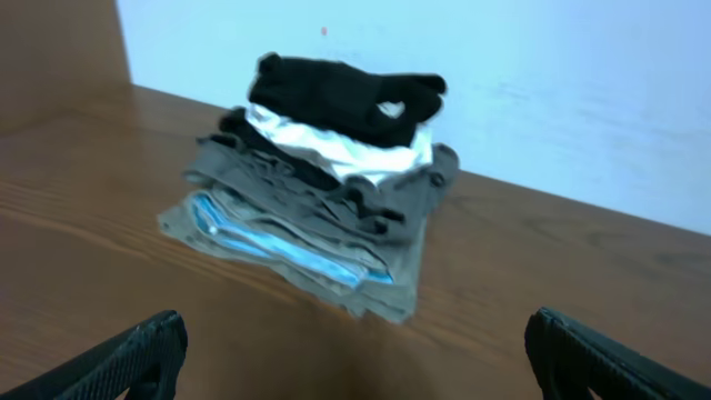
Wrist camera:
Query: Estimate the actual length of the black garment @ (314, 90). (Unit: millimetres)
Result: 215 millimetres
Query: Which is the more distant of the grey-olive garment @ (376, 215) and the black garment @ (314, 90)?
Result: the black garment
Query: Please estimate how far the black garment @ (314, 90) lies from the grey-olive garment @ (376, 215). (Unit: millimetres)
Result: 164 millimetres
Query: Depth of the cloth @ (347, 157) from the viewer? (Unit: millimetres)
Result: 380 millimetres
